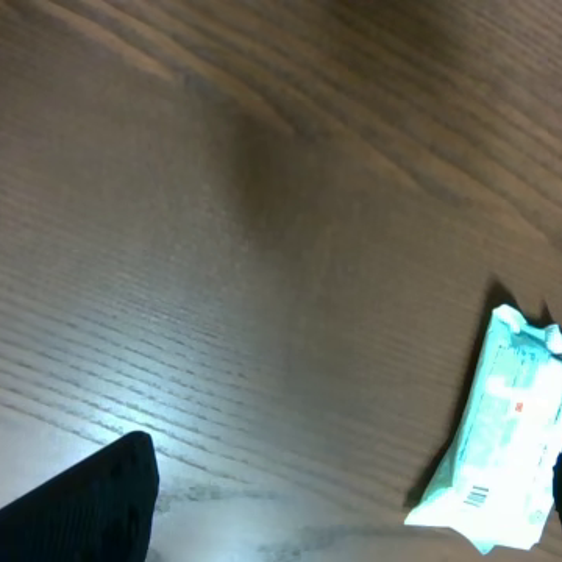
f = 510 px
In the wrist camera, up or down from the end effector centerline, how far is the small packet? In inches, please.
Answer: That's 6 in down, gripper frame.
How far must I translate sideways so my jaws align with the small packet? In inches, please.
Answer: Should be 3 in to the right.
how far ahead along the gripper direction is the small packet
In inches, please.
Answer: Something like 5 in.
